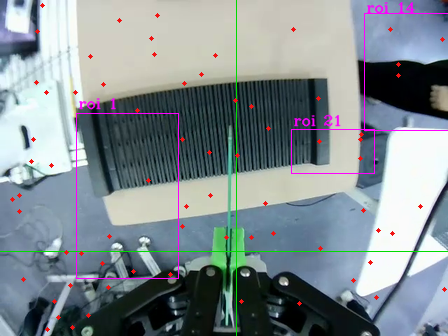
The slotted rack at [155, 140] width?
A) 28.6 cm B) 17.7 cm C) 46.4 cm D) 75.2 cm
B
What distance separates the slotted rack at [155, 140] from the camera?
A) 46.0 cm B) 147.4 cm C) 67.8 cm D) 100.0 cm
A
